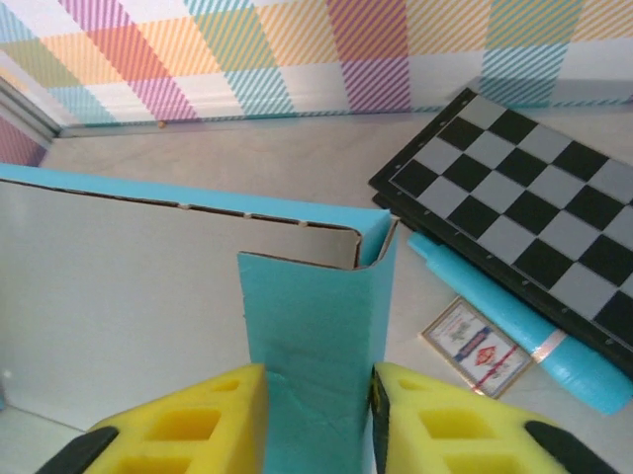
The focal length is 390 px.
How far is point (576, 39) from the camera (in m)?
0.425
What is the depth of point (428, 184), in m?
0.439
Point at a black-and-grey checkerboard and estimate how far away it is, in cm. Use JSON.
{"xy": [532, 204], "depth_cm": 39.8}
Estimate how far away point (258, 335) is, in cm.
8.7
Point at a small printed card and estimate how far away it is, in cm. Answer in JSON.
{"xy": [487, 357], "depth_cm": 36.9}
